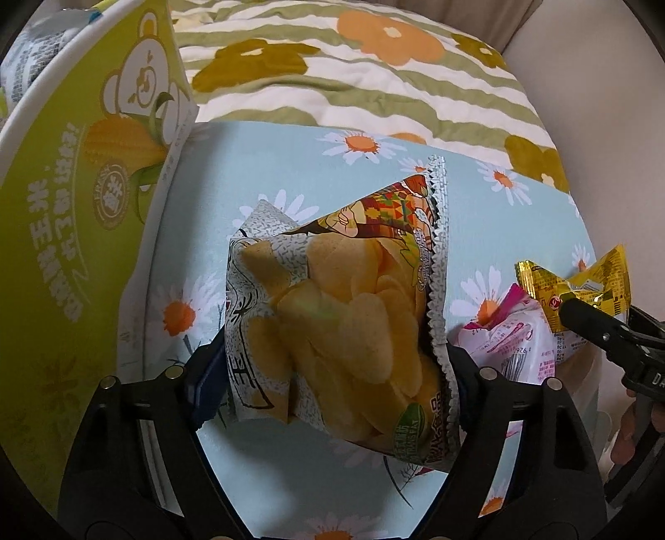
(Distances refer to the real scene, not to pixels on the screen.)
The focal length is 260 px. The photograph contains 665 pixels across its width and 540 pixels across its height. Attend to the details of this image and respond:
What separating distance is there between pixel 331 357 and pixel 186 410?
51mm

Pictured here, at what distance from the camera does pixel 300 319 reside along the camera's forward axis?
0.075m

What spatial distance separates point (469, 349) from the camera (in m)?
0.102

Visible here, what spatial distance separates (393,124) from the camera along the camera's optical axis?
1.360ft

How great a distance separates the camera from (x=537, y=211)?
0.177m

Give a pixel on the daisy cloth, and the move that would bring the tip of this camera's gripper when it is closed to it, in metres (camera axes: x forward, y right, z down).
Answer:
(290, 165), offset (0.027, -0.026, -0.091)

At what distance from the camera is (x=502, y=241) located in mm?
160

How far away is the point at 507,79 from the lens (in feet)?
1.679

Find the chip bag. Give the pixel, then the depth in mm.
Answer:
(341, 299), 72 mm

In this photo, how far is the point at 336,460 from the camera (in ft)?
0.356

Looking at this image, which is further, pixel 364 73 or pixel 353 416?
pixel 364 73

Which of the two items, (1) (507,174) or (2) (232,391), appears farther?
(1) (507,174)

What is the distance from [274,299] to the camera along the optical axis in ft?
0.265

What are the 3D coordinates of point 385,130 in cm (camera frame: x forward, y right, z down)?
(41.0, 9.6, -21.8)

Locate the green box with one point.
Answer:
(83, 199)

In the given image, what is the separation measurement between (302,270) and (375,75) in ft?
1.726

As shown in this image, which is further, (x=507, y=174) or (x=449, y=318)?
(x=507, y=174)

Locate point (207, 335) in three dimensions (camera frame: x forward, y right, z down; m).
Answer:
(0.121, -0.066, 0.044)

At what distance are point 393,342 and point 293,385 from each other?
0.039m

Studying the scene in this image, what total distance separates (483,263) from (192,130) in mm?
238
